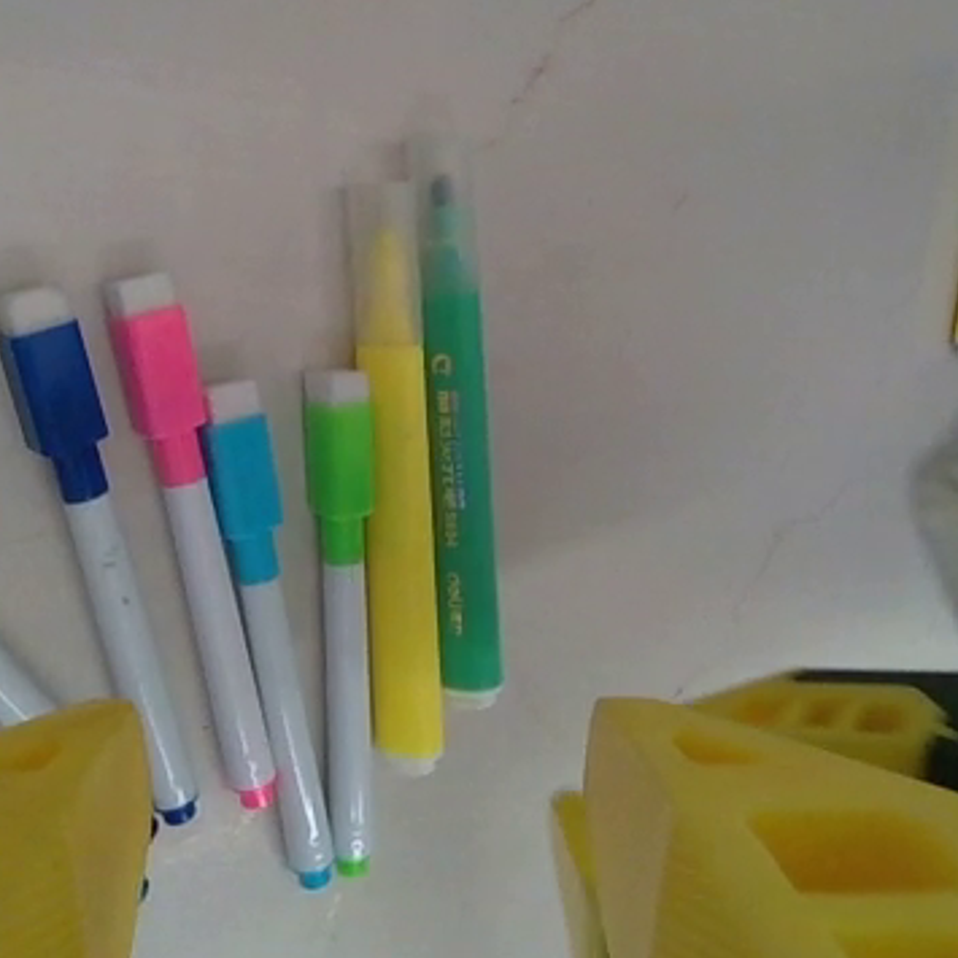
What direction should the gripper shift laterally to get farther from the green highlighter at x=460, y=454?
Left.
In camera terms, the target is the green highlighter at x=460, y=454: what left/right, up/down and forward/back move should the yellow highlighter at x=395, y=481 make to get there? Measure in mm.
Right 15 mm, up 5 mm and forward 9 mm.
